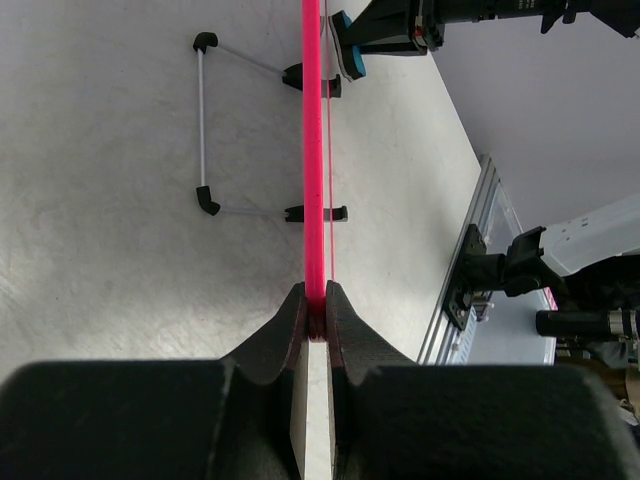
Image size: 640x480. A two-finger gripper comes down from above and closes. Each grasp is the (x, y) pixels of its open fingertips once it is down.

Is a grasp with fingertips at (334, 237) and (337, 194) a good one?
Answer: Yes

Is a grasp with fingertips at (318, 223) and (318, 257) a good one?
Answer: No

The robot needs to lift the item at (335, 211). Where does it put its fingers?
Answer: [[336, 200], [337, 231]]

